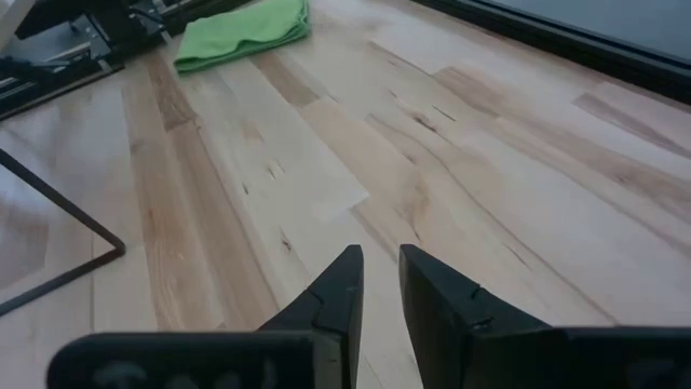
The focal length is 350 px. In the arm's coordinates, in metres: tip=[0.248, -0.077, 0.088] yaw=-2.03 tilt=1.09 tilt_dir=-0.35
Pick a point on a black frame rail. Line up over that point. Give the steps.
Black frame rail: pixel (17, 169)
Going straight down, the gripper lands at: (405, 360)
Error right in the picture ≈ -0.225 m
Error up in the picture ≈ 0.097 m
Picture right, in the arm's axes = (cos(yaw), sin(yaw)) = (cos(-2.03), sin(-2.03)) = (-0.443, -0.896)
Picture up, in the arm's axes = (-sin(yaw), cos(yaw)) = (0.896, -0.443)
Move = error right × picture right + error up × picture up = -0.225 × (-0.443, -0.896) + 0.097 × (0.896, -0.443) = (0.187, 0.159) m
New position = tip + move = (0.248, -0.077) + (0.187, 0.159) = (0.435, 0.082) m
Length of the move = √(0.187² + 0.159²) = 0.245 m
Lined up already (within 0.02 m)? 0.245 ≥ 0.02, so no
